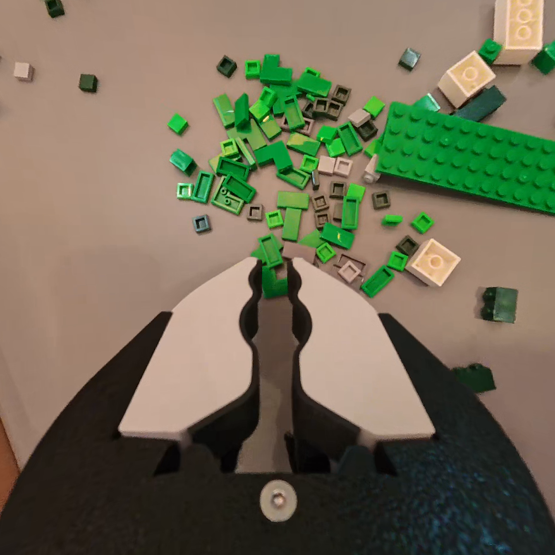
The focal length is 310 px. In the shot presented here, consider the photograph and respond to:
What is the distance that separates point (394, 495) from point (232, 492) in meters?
0.026

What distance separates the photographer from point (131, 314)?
0.531 feet

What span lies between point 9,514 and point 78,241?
0.470ft

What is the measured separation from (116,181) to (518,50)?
0.207 metres

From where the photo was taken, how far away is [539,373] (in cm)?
15.0

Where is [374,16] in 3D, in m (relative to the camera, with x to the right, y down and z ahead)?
(0.050, -0.135, 0.165)

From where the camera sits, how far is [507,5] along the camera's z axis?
0.149 meters

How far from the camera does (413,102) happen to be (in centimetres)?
16.1

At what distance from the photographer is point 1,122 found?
0.562ft

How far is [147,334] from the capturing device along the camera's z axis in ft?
0.283

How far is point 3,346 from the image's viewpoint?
16.3 cm

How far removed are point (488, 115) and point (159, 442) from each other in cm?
19.8

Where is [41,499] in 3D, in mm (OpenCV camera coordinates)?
(-40, 38, 52)

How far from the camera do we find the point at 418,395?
0.232ft

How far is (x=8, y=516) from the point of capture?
5.0 cm

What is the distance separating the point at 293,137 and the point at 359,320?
10.8cm

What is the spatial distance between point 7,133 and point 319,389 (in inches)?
8.41

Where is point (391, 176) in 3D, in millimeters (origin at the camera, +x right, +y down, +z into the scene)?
(58, -51, 160)
